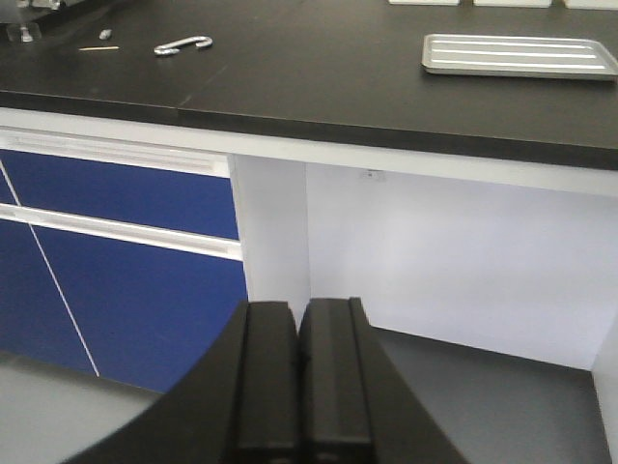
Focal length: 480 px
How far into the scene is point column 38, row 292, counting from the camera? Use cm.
Approximately 93.0 cm
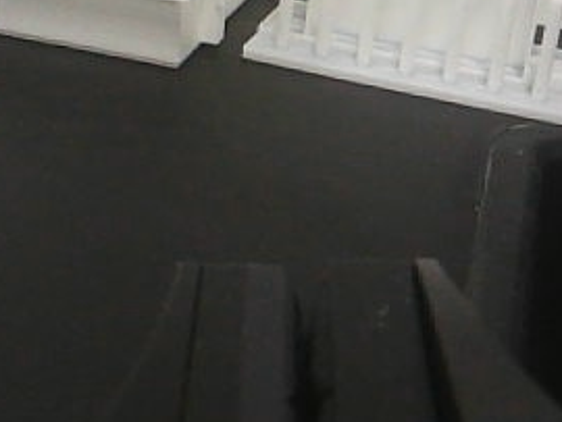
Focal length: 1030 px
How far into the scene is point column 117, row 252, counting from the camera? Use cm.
Approximately 45.9 cm
